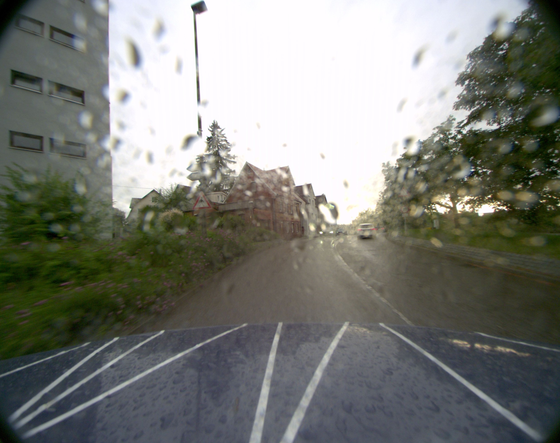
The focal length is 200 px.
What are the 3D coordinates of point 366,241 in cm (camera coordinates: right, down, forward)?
(793, 166, 1830)

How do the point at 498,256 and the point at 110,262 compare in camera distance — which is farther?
the point at 498,256

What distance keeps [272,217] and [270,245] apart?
34.1 ft

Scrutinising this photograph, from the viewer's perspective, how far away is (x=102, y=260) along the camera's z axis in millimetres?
4172

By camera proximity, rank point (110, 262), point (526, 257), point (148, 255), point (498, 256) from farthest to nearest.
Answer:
point (498, 256) → point (526, 257) → point (148, 255) → point (110, 262)

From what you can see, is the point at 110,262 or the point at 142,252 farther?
the point at 142,252

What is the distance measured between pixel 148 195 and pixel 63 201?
148 ft

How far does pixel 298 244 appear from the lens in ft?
56.3

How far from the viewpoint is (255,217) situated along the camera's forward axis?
2065 cm

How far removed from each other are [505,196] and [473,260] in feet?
19.1

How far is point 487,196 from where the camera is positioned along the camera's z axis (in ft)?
32.6

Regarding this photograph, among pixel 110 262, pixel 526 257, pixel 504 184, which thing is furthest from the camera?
pixel 504 184

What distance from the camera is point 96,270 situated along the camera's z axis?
13.1 feet

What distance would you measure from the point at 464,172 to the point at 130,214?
172 ft

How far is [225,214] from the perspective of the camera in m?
22.3

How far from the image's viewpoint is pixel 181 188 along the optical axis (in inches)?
1043

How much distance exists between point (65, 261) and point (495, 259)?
36.8 feet

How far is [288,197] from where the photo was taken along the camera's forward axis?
28.0m

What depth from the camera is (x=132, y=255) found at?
484cm

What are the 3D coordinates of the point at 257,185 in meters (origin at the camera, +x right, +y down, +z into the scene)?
(-3.23, -5.17, 26.77)

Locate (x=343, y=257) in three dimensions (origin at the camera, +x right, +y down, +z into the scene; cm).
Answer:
(302, 163, 947)

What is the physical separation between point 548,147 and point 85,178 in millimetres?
21776

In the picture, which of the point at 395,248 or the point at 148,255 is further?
the point at 395,248
